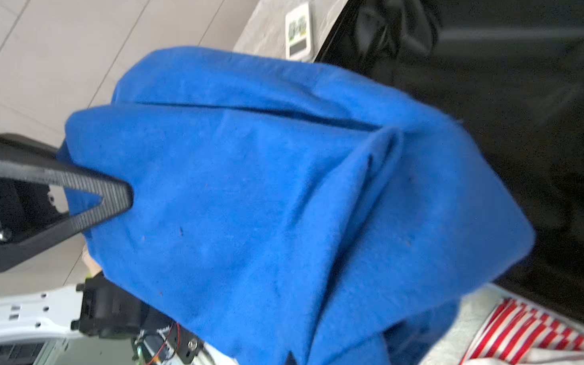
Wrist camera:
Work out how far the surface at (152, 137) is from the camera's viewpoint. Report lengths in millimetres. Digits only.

149

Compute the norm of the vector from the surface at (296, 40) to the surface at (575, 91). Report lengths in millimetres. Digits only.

474

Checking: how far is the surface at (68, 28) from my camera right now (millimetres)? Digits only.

563

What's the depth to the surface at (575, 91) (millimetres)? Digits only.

277

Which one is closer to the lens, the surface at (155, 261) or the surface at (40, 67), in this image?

surface at (155, 261)

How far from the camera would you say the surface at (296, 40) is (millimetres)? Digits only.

604

